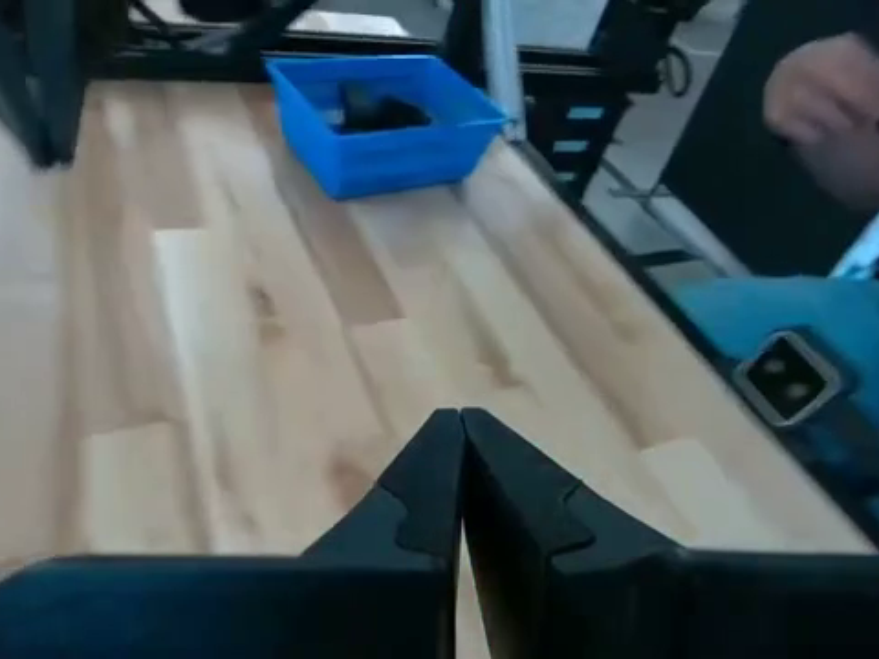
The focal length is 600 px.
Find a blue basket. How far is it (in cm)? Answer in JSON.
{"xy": [372, 163], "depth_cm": 41.1}
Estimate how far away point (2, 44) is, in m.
0.152
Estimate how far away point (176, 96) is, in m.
0.481
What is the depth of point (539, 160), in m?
0.537
